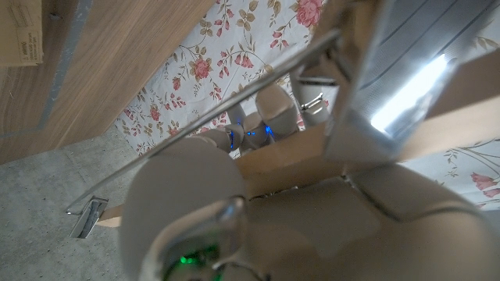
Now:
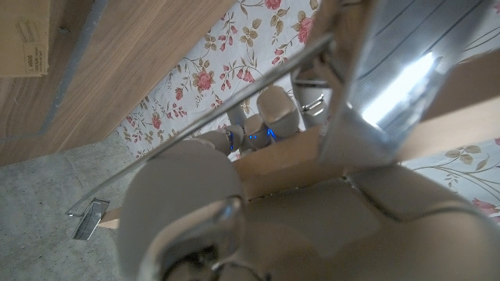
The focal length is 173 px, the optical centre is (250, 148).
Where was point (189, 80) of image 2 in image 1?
[186, 69]
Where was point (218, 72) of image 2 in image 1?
[215, 59]
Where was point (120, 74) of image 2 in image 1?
[116, 64]
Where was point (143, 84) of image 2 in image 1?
[139, 75]
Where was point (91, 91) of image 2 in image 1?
[87, 83]
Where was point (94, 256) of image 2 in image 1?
[101, 248]
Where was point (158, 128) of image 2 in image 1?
[157, 120]
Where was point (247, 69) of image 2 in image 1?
[245, 54]
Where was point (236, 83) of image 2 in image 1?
[234, 70]
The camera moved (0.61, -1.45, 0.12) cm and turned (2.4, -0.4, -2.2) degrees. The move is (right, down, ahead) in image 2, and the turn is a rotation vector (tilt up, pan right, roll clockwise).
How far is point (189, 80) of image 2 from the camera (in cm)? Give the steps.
Same point in image 1: (186, 69)
Lens distortion: small, but non-square pixels can throw off triangulation
Estimated depth ≈ 58.2 cm
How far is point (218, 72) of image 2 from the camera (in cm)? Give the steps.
Same point in image 1: (215, 59)
Lens distortion: small, but non-square pixels can throw off triangulation
Estimated depth ≈ 52.9 cm
